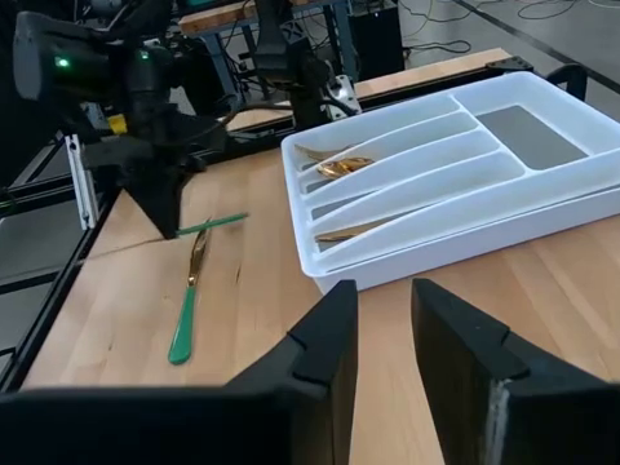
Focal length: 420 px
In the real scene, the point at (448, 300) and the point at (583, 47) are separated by 3369 millimeters, point to point.
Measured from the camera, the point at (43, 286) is 2094 millimeters away.
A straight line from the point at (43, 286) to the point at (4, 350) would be 1862 millimeters long.
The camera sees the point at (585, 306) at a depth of 350 millimeters.
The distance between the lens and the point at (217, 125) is 469 millimeters.
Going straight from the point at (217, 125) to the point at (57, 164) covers 3180 millimeters.
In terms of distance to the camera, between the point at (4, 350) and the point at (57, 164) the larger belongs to the point at (57, 164).
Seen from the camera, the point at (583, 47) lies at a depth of 2652 millimeters.
